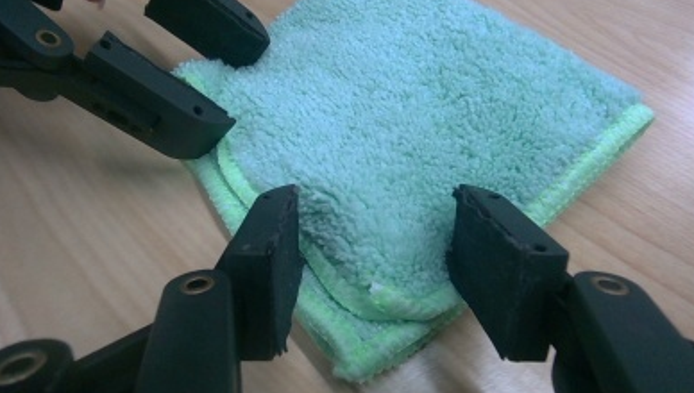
How far off is the spot at column 601, row 45 from whoever took this picture? Answer: 171 mm
How far is the spot at column 435, row 384 located from the spot at column 601, row 45? Answer: 163 mm
Given the spot at column 20, row 97 and the spot at column 435, row 384, return the one closer to the camera. Answer: The spot at column 435, row 384
nearer the camera? the spot at column 31, row 149 or the spot at column 573, row 127 Answer: The spot at column 573, row 127
Checking: how far is the spot at column 110, row 208 from my camera right now? Answer: 126 mm
The spot at column 31, row 149 from the spot at column 573, row 127, distance? Answer: 181 mm
What's the range from the camera to the spot at column 530, row 140? Answer: 104 mm
Please determine how far apart the spot at column 530, row 140 and the spot at column 110, row 208 are. Answer: 130 mm
